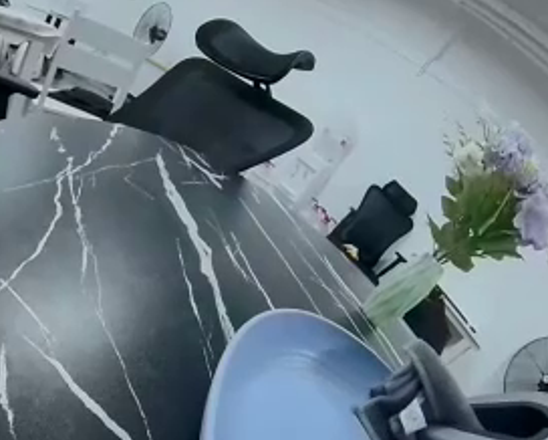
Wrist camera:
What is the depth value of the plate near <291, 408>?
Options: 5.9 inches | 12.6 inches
5.9 inches
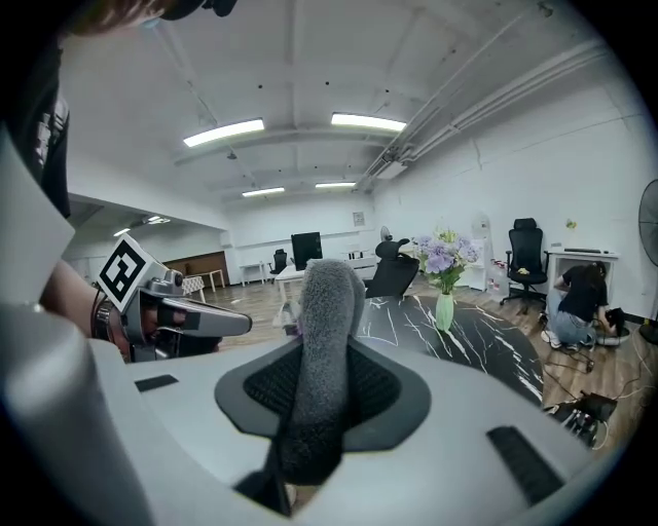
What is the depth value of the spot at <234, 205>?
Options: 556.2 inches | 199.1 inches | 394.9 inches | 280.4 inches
199.1 inches
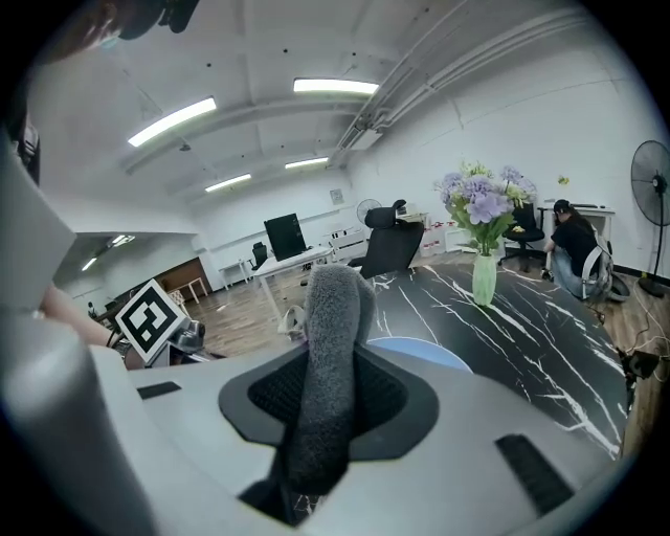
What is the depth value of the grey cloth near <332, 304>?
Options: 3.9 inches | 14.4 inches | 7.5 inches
3.9 inches
